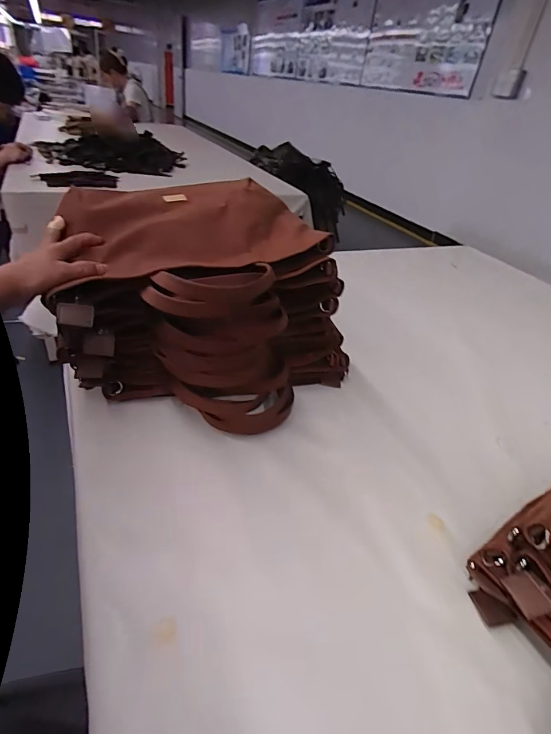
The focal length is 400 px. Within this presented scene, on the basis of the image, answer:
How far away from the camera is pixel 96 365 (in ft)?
1.607

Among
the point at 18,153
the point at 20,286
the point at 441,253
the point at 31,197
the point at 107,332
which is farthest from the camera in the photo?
the point at 18,153

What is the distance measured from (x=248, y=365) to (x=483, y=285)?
83.1 centimetres

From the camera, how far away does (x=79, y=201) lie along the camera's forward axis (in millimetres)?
503

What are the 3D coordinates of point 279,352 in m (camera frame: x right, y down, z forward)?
(0.006, -0.021, 0.575)

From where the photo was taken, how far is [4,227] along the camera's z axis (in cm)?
130.3

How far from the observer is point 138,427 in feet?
1.675

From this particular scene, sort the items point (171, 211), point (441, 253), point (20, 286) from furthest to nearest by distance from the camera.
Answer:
point (441, 253), point (171, 211), point (20, 286)

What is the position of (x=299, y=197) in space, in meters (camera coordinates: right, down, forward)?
(0.105, -0.729, 1.718)

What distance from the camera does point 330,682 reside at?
0.360 metres

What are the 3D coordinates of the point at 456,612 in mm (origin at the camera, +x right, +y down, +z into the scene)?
(171, 231, 375)

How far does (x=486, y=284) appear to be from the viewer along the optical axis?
3.371 ft

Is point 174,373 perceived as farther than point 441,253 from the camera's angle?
No

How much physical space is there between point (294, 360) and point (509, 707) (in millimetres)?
418

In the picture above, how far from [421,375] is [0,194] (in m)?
1.349

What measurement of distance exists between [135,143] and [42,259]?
1533 millimetres

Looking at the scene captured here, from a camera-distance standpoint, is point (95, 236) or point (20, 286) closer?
point (20, 286)

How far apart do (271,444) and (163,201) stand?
0.361m

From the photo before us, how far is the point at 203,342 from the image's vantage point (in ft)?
1.431

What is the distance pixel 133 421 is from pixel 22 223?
114.9 centimetres

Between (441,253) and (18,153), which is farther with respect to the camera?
(18,153)

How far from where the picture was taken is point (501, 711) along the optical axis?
31.5cm

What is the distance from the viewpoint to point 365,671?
0.359 m
